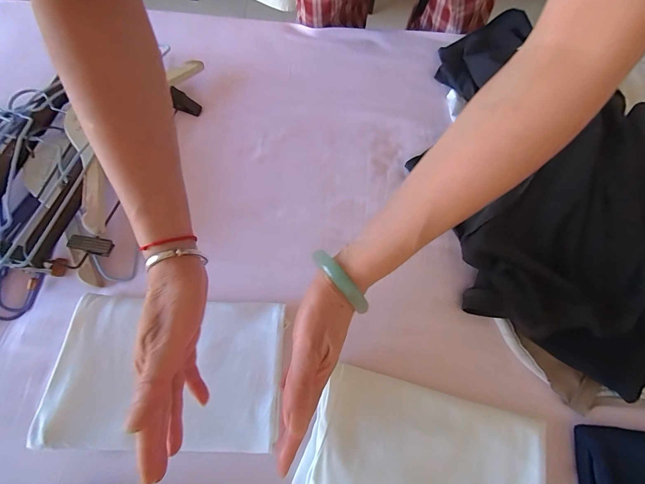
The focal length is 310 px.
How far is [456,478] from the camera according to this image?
0.324 metres

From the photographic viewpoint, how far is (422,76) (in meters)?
0.530

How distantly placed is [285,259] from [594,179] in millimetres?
387

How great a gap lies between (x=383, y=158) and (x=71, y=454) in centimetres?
51.2

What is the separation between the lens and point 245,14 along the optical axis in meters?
1.254

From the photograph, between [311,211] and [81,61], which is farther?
[311,211]

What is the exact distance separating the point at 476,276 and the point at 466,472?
22.2 centimetres

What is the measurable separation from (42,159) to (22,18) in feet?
1.160

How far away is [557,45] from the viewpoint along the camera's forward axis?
0.619 ft

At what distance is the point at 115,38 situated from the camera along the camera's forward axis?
233 mm

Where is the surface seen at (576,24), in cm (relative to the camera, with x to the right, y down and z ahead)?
(14.7, -12.6, 17.9)

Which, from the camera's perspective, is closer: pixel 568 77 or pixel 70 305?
pixel 568 77

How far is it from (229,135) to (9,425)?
43.0 cm

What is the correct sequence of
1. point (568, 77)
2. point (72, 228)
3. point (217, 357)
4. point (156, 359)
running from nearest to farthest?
1. point (568, 77)
2. point (156, 359)
3. point (217, 357)
4. point (72, 228)

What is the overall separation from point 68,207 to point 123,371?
205mm

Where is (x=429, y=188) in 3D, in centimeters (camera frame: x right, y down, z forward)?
(7.9, -3.9, 22.6)

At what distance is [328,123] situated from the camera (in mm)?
484

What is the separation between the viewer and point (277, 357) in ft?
1.173

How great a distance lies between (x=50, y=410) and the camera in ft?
1.020

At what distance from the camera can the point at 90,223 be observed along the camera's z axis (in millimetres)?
356

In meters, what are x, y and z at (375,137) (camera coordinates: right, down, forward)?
(0.083, -0.165, 0.482)

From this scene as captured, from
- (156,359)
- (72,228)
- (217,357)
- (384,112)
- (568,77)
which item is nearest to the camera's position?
(568,77)

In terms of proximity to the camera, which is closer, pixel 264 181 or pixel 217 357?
pixel 217 357
